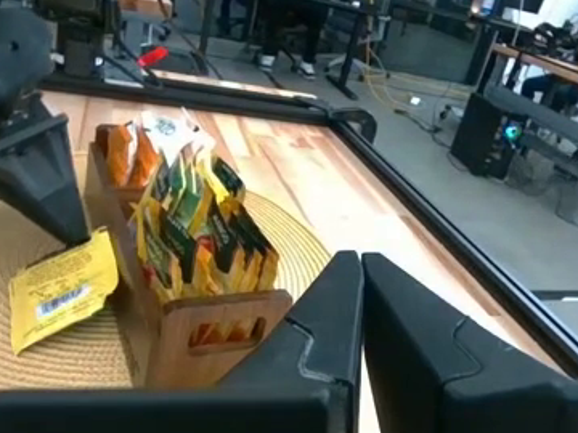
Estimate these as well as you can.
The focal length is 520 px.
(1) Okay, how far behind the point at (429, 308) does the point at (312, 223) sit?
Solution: 17.0 inches
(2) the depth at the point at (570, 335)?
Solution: 15.6 inches
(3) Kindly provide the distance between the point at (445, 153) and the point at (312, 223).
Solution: 140.1 inches
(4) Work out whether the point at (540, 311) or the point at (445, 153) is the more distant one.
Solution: the point at (445, 153)
